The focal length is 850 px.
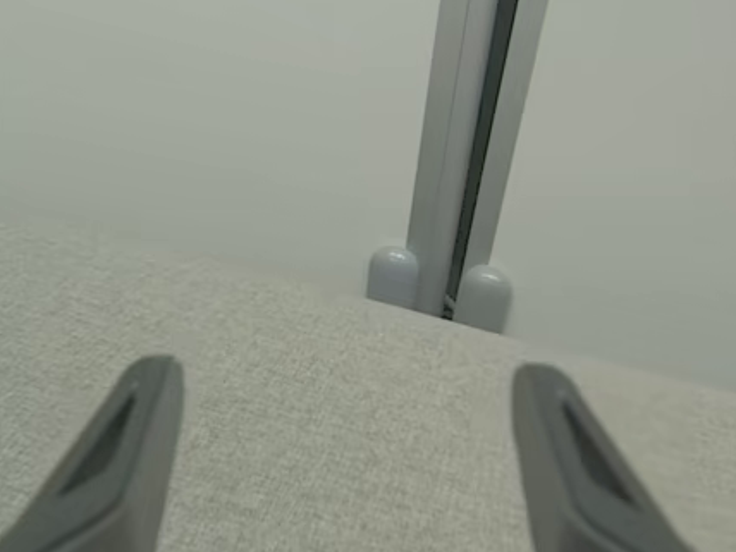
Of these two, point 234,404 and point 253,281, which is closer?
point 234,404

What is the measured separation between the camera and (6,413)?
24.9cm

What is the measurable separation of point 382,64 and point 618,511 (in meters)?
0.516

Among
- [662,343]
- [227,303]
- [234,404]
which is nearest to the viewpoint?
[234,404]

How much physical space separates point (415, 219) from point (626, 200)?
0.484 feet

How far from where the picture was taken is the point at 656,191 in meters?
0.552

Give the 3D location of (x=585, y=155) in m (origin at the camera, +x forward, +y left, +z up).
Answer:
(0.557, -0.142, 0.079)

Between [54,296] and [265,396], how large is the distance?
10.2 centimetres

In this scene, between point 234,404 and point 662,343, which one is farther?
point 662,343

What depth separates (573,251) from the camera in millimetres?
590

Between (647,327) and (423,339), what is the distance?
32.1 cm

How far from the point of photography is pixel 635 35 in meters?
0.514

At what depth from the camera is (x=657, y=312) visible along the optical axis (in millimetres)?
589

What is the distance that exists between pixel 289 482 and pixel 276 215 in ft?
1.398

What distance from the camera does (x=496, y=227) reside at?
603 millimetres

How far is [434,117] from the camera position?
0.578 meters

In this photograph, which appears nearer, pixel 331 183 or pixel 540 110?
pixel 540 110

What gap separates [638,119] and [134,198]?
38.8 cm

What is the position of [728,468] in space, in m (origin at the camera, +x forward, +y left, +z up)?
(0.274, -0.119, -0.064)

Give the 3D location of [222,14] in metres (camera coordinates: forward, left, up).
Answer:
(0.589, 0.101, 0.180)

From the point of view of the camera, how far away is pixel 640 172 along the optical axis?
21.66 inches

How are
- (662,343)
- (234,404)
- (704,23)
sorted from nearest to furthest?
(234,404) < (704,23) < (662,343)

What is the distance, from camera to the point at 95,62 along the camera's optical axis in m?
0.637
